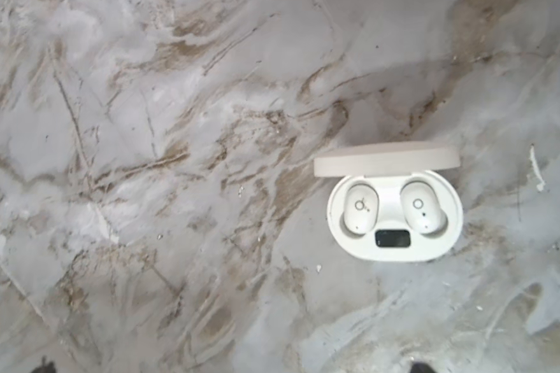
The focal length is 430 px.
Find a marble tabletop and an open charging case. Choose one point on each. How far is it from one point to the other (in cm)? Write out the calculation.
Marble tabletop: at (158, 32), depth ≈ 27.6 cm
Open charging case: at (423, 250), depth ≈ 19.5 cm
Difference in the image plane ≈ 17.5 cm
Depth difference = 27.6 − 19.5 = 8.1 cm
Straight-line distance = √(difference in the image plane² + depth difference²) = √(17.5² + 8.1²) = 19.3 cm
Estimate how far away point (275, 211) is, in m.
0.243
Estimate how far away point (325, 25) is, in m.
0.231
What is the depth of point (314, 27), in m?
0.234
